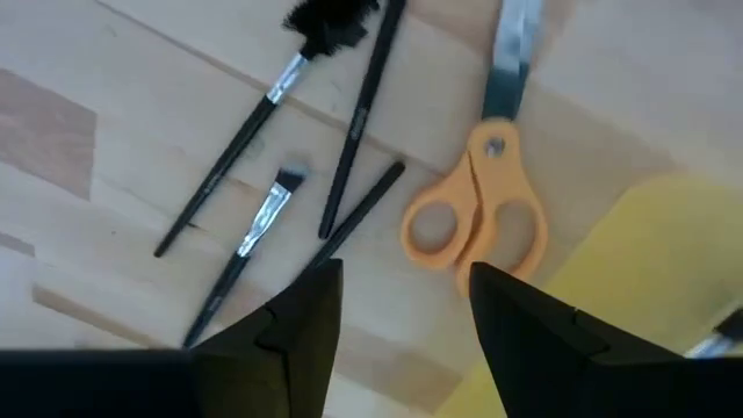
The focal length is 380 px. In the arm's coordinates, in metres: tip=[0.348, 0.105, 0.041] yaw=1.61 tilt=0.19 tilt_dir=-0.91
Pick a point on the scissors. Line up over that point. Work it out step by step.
Scissors: at (485, 184)
Where the gripper would land: (418, 201)
Offset right in the image ≈ 0.025 m
Offset up in the image ≈ 0.010 m
Image right, in the arm's axes = (cos(yaw), sin(yaw)) = (cos(1.61), sin(1.61)) = (-0.039, 0.999)
Image up, in the arm's axes = (-sin(yaw), cos(yaw)) = (-0.999, -0.039)
Move = offset right * image right + offset up * image up = 0.025 * (-0.039, 0.999) + 0.010 * (-0.999, -0.039) = (-0.011, 0.025) m
New position = tip + move = (0.348, 0.105) + (-0.011, 0.025) = (0.337, 0.130) m
Distance to move = sqrt((-0.011)^2 + 0.025^2) = 0.027 m
Lined up before the move (within 0.02 m)? 0.027 >= 0.02, so no
